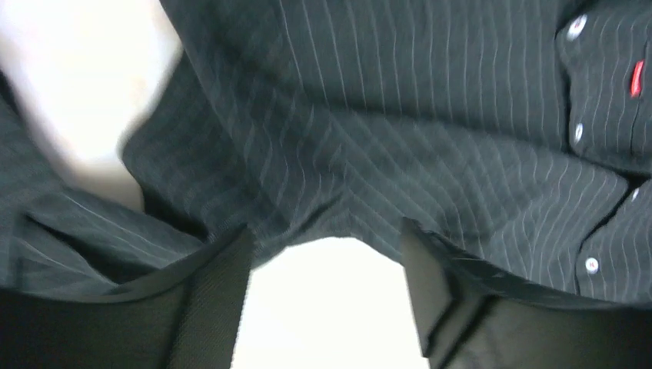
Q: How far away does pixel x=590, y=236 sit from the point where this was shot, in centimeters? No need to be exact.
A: It's roughly 31 centimeters from the lens.
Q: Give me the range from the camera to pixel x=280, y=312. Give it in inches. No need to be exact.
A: It's about 10 inches away.
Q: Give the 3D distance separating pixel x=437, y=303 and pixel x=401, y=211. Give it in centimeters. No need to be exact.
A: ~15 centimeters
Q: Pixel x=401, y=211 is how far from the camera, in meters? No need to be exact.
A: Roughly 0.24 meters from the viewpoint.
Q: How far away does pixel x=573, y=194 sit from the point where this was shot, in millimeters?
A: Roughly 283 millimeters from the viewpoint.
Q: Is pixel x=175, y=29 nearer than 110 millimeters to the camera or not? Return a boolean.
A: false
